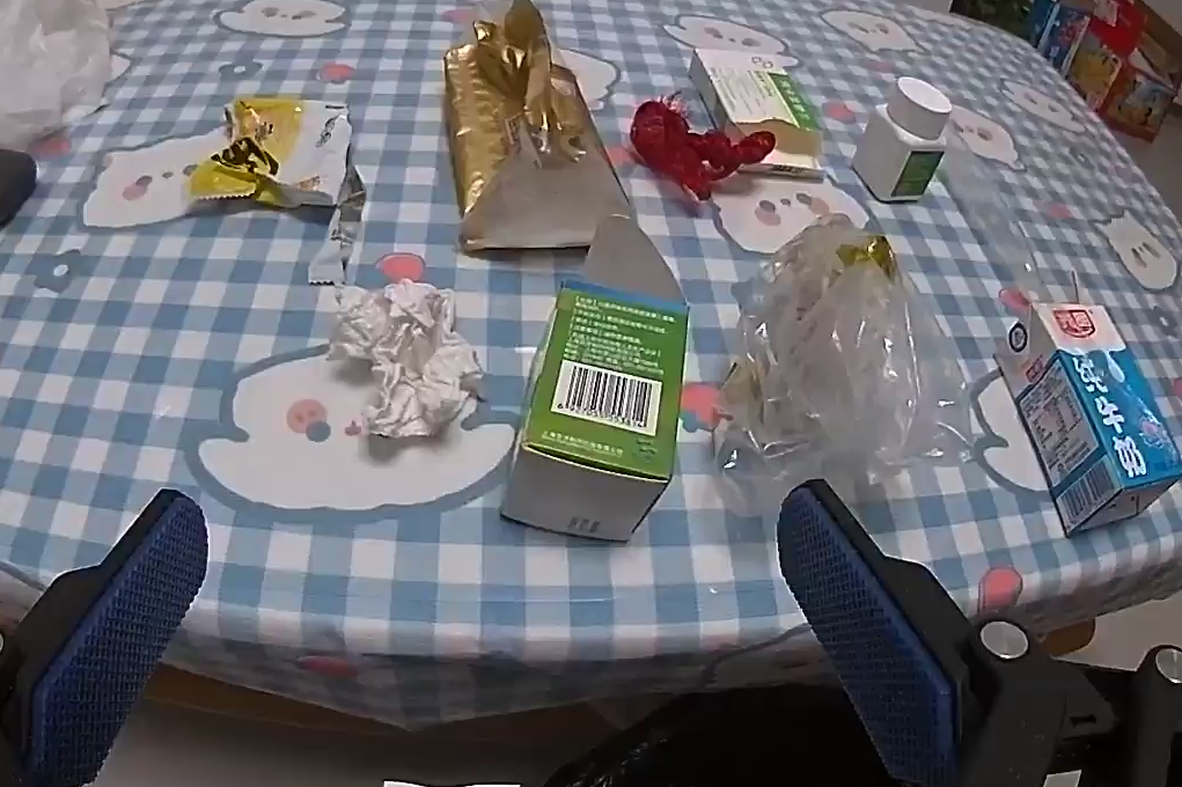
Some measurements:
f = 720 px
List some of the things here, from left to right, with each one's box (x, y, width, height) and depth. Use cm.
- yellow snack wrapper: [185, 96, 180, 188], 36.8 cm
- crumpled white tissue: [329, 281, 154, 158], 26.9 cm
- green and white box: [501, 216, 187, 326], 20.7 cm
- red crumpled wrapper: [630, 97, 146, 104], 37.1 cm
- green and white box: [691, 50, 133, 128], 40.3 cm
- clear plastic bag: [713, 218, 251, 296], 21.3 cm
- white pill bottle: [853, 78, 99, 123], 35.2 cm
- clear plastic bag: [942, 132, 137, 170], 38.2 cm

